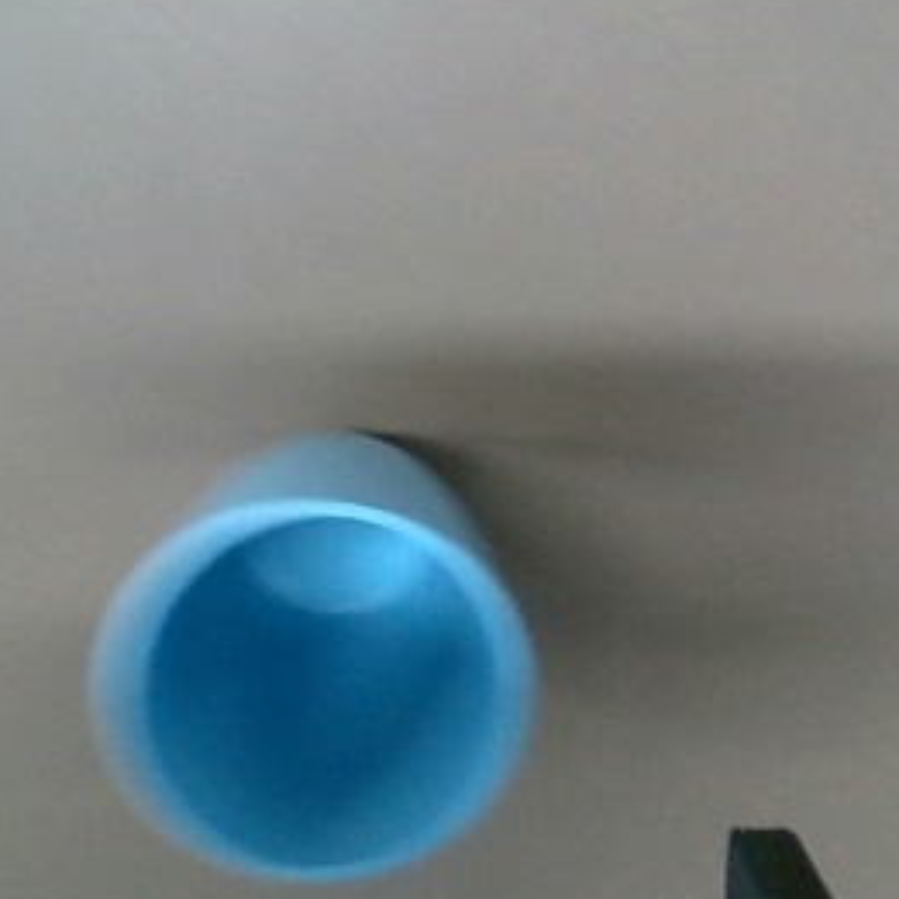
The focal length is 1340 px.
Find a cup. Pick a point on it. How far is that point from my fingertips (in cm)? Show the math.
Where the fingertips would meet: pixel (336, 857), depth ≈ 16.4 cm
Cup: pixel (315, 700), depth ≈ 32.6 cm
Ahead = object depth − fingertip depth = 32.6 − 16.4 = 16.2 cm
Right of the fingertips ≈ -1.5 cm
Down from the fingertips ≈ 2.3 cm
Straight-line distance = √(ahead² + right² + down²) = √(16.2² + (-1.5)² + 2.3²) = 16.4 cm
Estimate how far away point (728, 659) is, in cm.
35.7
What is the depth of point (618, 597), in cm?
35.3
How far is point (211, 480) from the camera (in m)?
0.35
